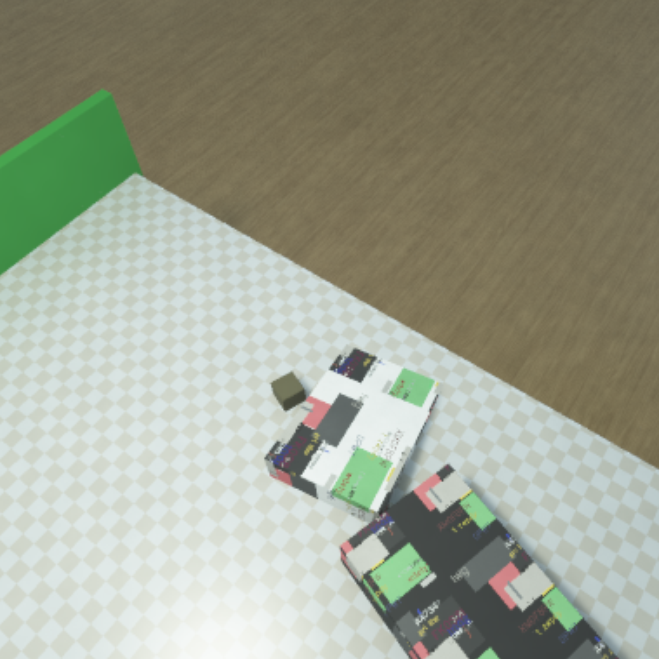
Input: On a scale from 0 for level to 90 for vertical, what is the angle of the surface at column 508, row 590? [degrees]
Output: 0
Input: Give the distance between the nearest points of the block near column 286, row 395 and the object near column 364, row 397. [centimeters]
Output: 0.9
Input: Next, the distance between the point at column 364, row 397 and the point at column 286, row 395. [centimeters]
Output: 9.6
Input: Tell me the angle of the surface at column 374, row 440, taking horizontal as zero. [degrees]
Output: 15
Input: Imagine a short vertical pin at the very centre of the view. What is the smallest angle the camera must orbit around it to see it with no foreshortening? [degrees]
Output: 56
